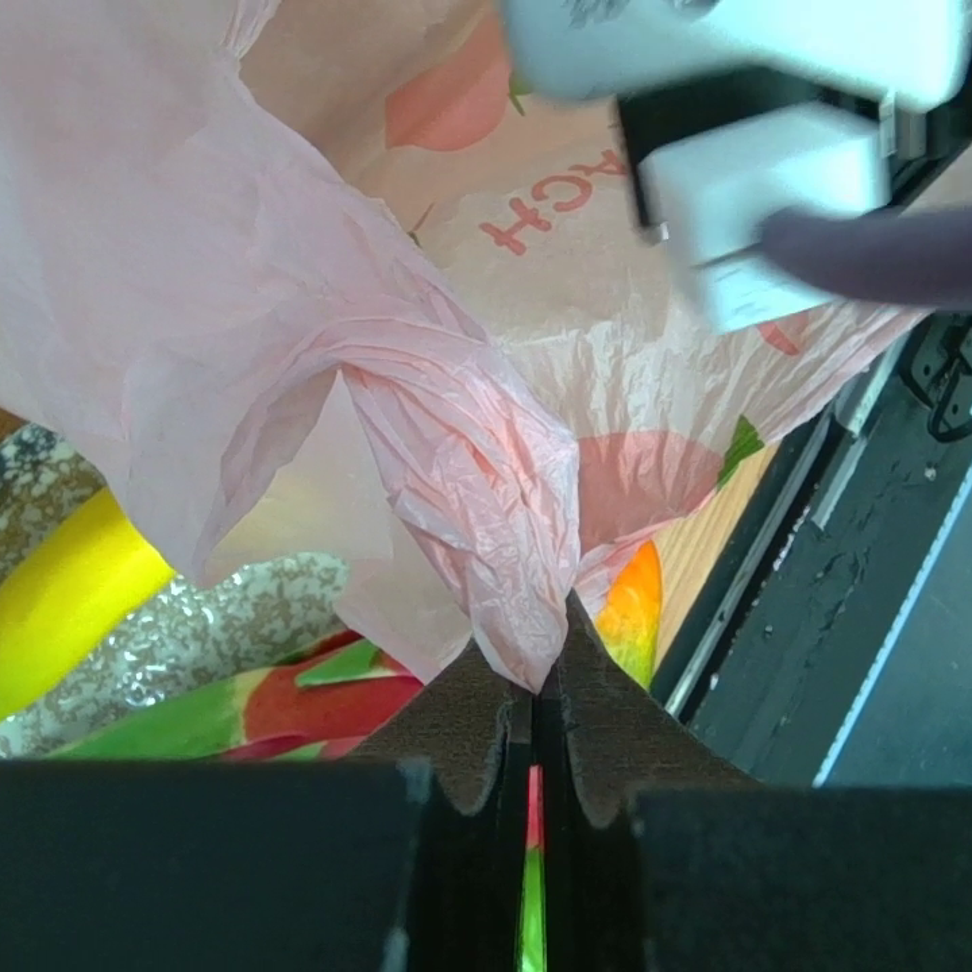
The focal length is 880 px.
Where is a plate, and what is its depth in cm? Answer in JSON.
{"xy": [215, 632], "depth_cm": 30.4}
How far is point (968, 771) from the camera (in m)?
0.623
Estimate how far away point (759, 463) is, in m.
0.457
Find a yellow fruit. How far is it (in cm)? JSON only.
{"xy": [89, 575], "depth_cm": 24.9}
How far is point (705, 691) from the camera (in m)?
0.463
